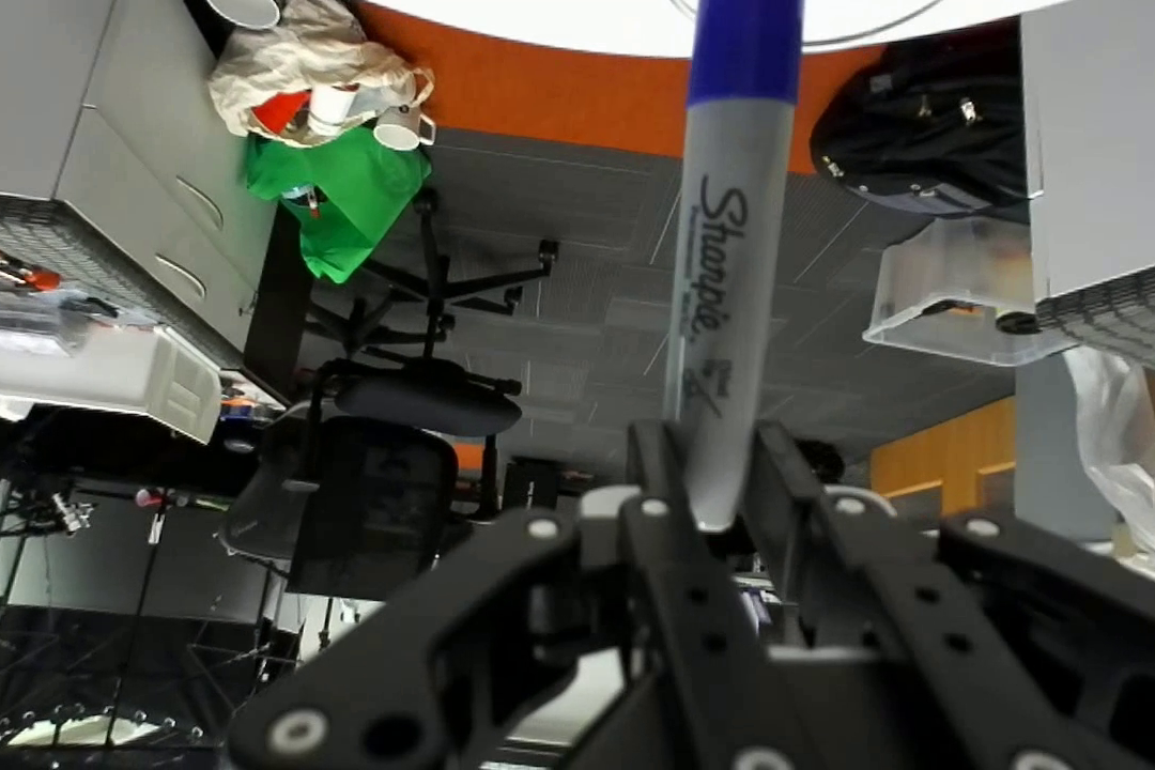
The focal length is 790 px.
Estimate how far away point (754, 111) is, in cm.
14.2
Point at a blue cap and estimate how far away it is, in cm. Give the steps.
Position in the image: (748, 41)
Endpoints: (693, 53), (800, 53)
Size in pixels = 800 - 693 = 107 px
Real size: about 1.9 cm
Depth = focal length * real size / size in pixels = 790 * 1.9 / 107 = 14.0 cm
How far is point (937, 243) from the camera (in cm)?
187.4
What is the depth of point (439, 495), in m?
2.864
